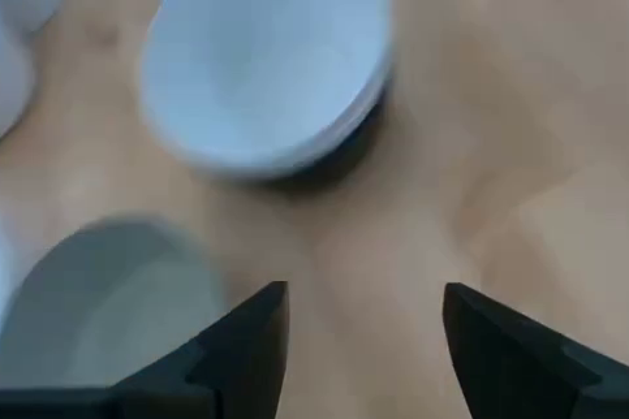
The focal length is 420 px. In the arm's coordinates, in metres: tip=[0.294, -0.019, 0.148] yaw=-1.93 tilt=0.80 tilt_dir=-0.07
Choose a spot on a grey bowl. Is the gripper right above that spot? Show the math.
Grey bowl: pixel (113, 299)
Spot straight below the gripper: (429, 365)
Error right in the picture ~ -0.217 m
Error up in the picture ~ 0.049 m
Picture right, in the arm's axes = (cos(yaw), sin(yaw)) = (cos(-1.93), sin(-1.93)) = (-0.352, -0.936)
Picture up, in the arm's axes = (-sin(yaw), cos(yaw)) = (0.936, -0.352)
Move = error right * picture right + error up * picture up = -0.217 * (-0.352, -0.936) + 0.049 * (0.936, -0.352) = (0.122, 0.186) m
Target = tip + move = (0.294, -0.019) + (0.122, 0.186) = (0.416, 0.167) m
Distance to move = sqrt(0.122**2 + 0.186**2) = 0.222 m
Lined up (within 0.02 m)? 0.222 >= 0.02, so no
